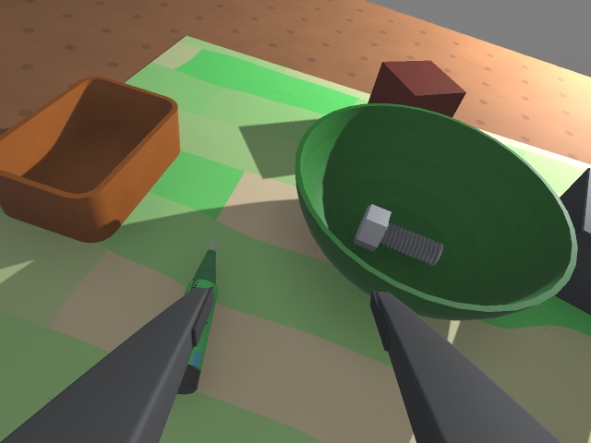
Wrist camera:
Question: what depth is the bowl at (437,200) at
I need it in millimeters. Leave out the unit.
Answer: 288

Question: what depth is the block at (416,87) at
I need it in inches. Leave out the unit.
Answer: 12.4

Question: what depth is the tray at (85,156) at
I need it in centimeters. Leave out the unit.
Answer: 26.9

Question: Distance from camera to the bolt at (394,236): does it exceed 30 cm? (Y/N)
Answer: N

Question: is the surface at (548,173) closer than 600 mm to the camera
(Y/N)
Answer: Y

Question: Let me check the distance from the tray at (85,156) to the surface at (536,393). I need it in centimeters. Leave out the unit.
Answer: 31.5

